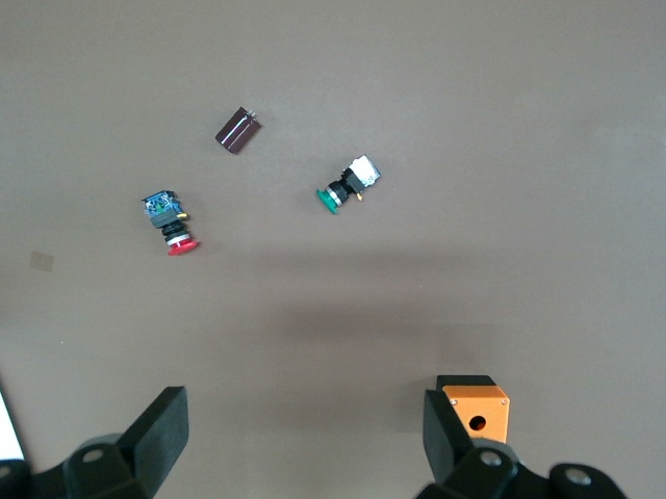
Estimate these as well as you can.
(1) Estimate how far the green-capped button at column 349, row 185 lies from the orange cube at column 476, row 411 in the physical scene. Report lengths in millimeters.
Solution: 326
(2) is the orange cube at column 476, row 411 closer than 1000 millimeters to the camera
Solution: yep
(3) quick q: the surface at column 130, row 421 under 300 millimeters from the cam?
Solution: nope
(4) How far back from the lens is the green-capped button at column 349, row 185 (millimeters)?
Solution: 497
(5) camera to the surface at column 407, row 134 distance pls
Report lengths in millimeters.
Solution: 510
